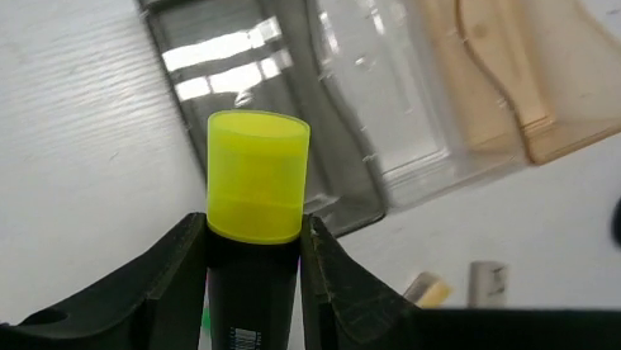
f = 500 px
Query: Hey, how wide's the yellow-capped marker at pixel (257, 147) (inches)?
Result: It measures about 1.0 inches.
